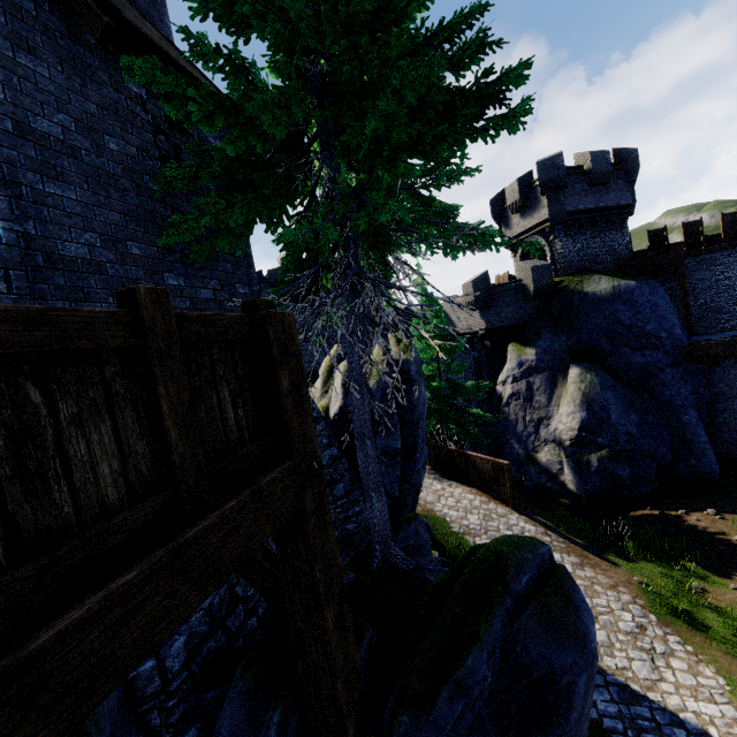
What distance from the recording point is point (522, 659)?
3.29 m

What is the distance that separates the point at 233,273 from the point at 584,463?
16999mm

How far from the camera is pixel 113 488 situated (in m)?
1.50

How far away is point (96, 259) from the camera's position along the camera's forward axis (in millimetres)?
4840

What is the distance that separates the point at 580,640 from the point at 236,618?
4304 millimetres

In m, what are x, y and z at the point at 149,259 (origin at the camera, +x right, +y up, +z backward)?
(-3.35, 1.66, -5.62)

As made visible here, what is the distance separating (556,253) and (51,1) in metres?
23.7

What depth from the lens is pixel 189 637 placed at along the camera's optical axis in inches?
175

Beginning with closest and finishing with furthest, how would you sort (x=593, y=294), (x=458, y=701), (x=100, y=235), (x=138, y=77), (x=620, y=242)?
(x=458, y=701), (x=138, y=77), (x=100, y=235), (x=593, y=294), (x=620, y=242)

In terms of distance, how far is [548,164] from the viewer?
20.9m

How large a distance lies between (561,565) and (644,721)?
6.98 meters

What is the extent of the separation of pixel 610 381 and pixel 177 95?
19.6m

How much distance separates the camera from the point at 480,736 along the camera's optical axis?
9.70ft

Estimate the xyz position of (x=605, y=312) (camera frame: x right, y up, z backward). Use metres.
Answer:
(12.45, 2.94, -19.39)

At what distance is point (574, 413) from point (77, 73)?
19.8m

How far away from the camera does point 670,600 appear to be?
34.5 feet

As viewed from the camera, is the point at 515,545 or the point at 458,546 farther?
the point at 458,546

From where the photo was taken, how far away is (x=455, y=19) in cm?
366

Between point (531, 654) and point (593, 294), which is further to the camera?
point (593, 294)

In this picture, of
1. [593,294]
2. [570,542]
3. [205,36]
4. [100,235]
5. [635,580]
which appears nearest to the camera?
[205,36]

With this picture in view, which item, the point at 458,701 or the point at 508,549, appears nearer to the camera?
the point at 458,701

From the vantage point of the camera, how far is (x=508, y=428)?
66.0 feet

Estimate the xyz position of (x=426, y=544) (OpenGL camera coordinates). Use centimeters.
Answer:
(91, -276, -579)
